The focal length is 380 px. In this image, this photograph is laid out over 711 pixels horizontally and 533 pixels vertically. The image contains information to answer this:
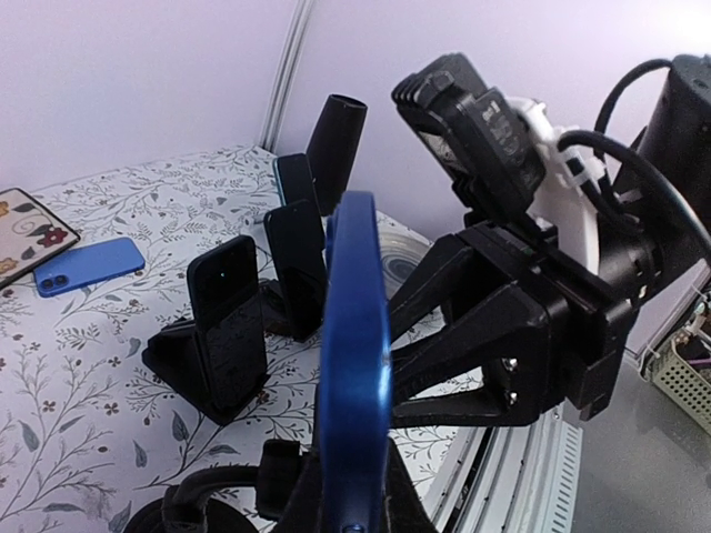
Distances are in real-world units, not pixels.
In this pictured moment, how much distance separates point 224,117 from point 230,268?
2.072 feet

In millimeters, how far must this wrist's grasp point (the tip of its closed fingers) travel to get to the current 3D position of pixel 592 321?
87

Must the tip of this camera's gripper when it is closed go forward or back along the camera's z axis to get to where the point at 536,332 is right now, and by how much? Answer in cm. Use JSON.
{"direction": "forward", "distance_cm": 2.0}

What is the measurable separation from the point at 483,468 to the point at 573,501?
131 millimetres

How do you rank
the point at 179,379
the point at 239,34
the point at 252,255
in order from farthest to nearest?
the point at 239,34, the point at 179,379, the point at 252,255

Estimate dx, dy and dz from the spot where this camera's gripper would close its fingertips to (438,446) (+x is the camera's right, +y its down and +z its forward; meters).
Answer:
(0.090, 0.143, 0.265)

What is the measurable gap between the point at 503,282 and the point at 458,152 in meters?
0.06

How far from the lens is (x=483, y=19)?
0.59 m

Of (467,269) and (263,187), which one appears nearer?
(467,269)

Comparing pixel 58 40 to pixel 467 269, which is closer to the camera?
pixel 467 269

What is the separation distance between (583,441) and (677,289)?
405 millimetres

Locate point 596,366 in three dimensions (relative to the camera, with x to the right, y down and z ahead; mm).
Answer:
(85, 37, 109)

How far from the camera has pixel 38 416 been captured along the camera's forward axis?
234 mm

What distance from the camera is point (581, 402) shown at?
11.9 cm

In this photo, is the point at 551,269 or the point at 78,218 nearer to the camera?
the point at 551,269

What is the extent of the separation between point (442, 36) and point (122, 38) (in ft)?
1.93

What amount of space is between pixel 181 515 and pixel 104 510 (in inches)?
5.27

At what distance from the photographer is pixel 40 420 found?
233 millimetres

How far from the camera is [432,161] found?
2.463ft

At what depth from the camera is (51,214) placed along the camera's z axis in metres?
0.42

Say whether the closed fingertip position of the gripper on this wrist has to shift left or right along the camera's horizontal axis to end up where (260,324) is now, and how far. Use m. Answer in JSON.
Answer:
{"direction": "left", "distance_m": 0.081}

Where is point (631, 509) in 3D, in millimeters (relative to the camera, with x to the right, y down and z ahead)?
(363, 321, 324)

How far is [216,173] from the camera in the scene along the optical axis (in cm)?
70.5

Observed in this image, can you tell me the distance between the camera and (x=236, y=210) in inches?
24.18

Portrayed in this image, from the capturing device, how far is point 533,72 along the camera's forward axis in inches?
22.87

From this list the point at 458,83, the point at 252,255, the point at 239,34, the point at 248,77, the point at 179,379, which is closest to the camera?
the point at 458,83

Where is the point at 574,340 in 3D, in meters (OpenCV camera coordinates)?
(0.080, 0.028, 0.118)
